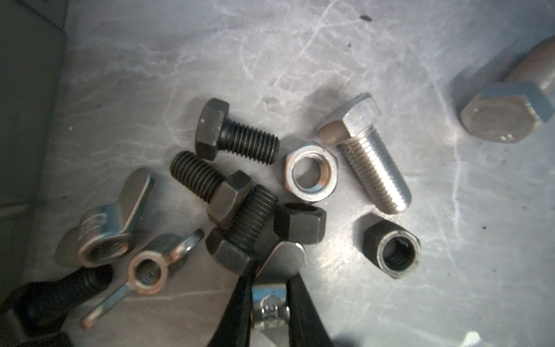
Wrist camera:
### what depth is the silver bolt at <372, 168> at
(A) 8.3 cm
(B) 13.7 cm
A

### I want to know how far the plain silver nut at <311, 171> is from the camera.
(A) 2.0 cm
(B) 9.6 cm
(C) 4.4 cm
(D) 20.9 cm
B

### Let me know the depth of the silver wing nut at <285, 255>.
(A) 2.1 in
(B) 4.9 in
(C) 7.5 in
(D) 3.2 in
D

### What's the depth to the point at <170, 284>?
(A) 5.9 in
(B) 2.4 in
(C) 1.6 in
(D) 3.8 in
D

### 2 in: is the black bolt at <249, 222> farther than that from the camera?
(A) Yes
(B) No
A

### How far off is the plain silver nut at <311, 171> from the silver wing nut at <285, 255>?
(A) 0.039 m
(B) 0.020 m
A

